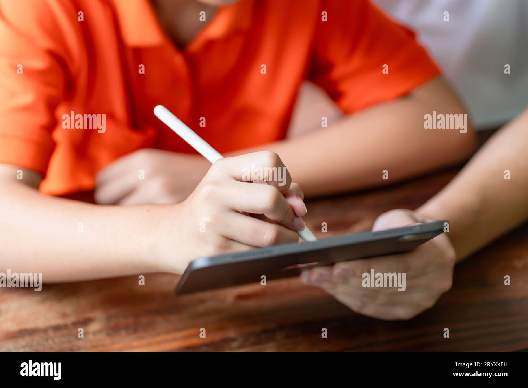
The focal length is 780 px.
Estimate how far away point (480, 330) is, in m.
0.67
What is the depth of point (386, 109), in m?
0.83
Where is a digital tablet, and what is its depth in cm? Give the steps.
Position in the image: (300, 256)
Edges: (180, 280), (442, 229)
Span in the image = sqrt((442 - 180)^2 + (280 - 229)^2) = 267 px
Real span: about 19.4 cm
Distance from the camera = focal length * real span / span in the image = 780 * 19.4 / 267 = 56.7 cm
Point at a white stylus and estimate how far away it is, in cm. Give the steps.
Position in the image: (203, 147)
Edges: (154, 106), (316, 240)
Span in the image = sqrt((316 - 154)^2 + (240 - 106)^2) = 210 px
Real span: about 16.9 cm
Distance from the camera = focal length * real span / span in the image = 780 * 16.9 / 210 = 62.8 cm
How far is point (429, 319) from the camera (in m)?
0.68
